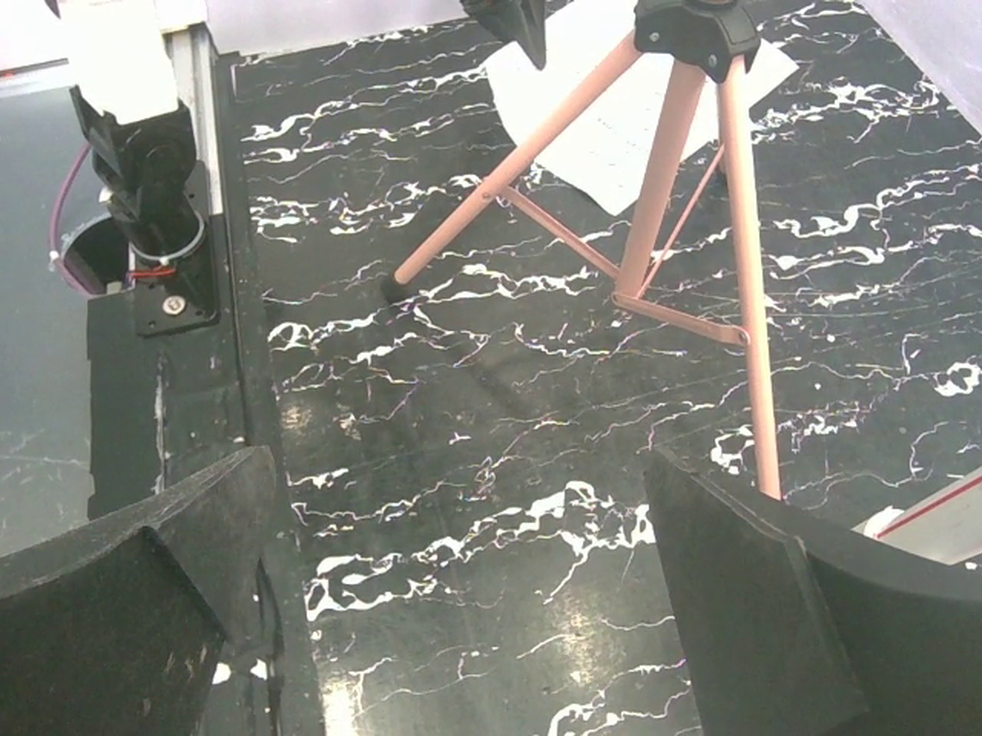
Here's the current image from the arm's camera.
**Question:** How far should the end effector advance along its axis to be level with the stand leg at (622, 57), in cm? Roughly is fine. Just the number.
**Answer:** 26

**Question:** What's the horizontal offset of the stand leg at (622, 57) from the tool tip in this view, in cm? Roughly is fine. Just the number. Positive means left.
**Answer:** -9

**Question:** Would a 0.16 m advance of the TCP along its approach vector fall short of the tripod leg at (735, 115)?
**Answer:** Yes

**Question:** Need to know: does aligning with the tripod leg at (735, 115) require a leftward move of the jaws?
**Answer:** No

